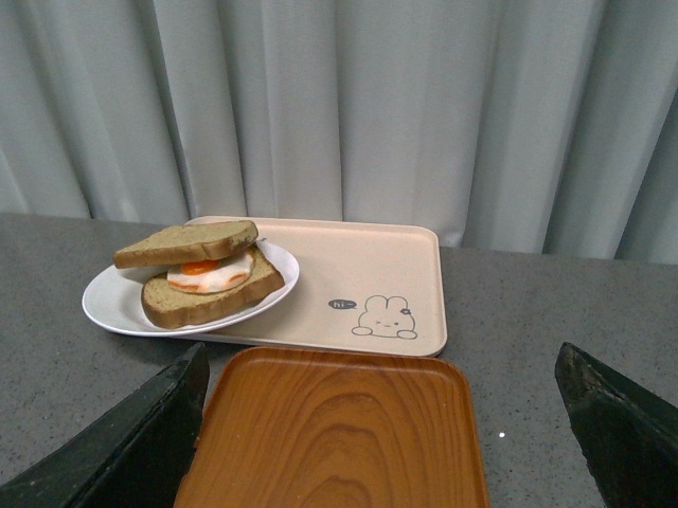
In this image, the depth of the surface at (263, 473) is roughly 31.0 cm.
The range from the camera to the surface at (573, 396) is 9.3 cm.
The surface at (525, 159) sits 53.5 cm from the camera.
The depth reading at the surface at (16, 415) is 36.0 cm.
